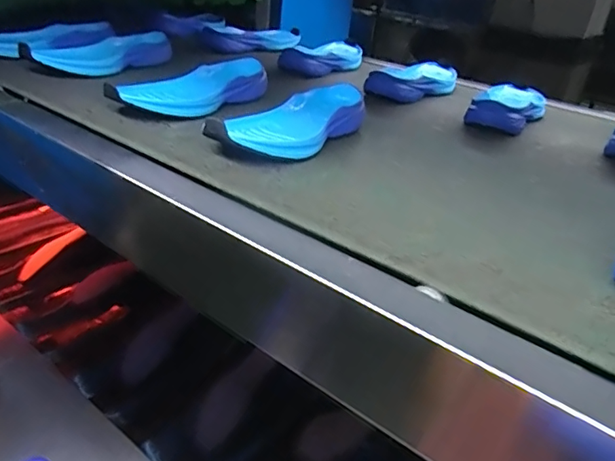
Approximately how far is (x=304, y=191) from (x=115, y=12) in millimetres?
672

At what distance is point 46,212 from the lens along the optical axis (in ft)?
4.661

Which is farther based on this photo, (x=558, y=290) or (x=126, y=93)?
(x=126, y=93)

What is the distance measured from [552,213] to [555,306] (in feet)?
0.532

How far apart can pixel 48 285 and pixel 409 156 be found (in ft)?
2.826

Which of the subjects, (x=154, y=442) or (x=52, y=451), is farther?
(x=154, y=442)

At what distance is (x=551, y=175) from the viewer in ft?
1.972

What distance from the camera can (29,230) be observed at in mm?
1338

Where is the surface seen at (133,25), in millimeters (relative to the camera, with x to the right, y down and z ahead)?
(-330, -389, 973)

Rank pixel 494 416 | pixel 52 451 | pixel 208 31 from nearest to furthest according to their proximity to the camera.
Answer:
pixel 494 416
pixel 52 451
pixel 208 31

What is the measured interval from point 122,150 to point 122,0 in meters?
0.536

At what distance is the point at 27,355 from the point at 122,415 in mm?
197

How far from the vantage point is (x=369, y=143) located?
653 millimetres

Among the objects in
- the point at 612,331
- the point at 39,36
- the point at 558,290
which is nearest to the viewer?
the point at 612,331

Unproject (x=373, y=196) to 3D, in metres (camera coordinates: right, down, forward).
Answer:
(0.065, -0.034, 0.502)

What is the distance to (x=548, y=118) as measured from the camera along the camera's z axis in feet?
2.843

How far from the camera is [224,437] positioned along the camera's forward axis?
782 millimetres

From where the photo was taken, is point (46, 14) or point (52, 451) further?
point (46, 14)

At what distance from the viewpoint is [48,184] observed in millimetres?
596

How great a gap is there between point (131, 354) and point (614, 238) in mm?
754

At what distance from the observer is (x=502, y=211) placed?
49.4cm

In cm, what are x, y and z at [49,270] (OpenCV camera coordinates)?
(-55.2, 8.6, 109.8)

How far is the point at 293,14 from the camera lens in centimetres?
133.0
